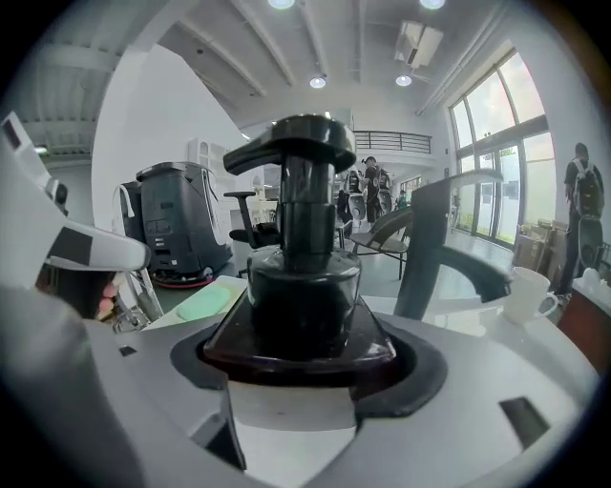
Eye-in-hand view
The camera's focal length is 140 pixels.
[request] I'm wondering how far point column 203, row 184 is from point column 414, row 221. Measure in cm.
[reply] 149 cm
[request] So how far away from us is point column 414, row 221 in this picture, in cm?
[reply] 13 cm
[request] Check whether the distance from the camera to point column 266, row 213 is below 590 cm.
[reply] yes
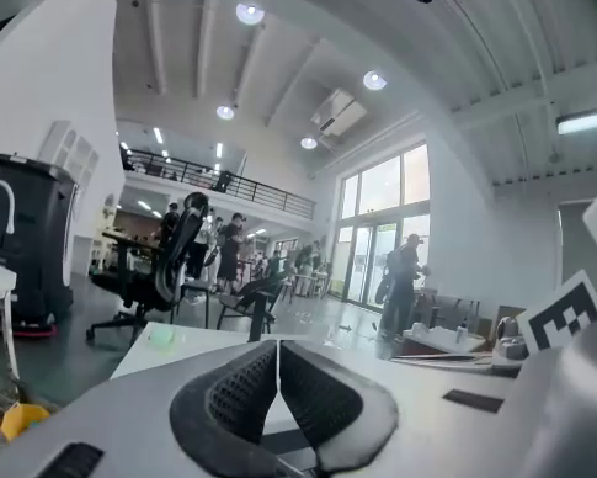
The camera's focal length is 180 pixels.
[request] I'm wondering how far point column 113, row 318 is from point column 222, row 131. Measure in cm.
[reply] 647 cm
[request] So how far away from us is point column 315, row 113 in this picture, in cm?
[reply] 509 cm
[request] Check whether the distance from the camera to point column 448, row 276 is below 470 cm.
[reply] yes
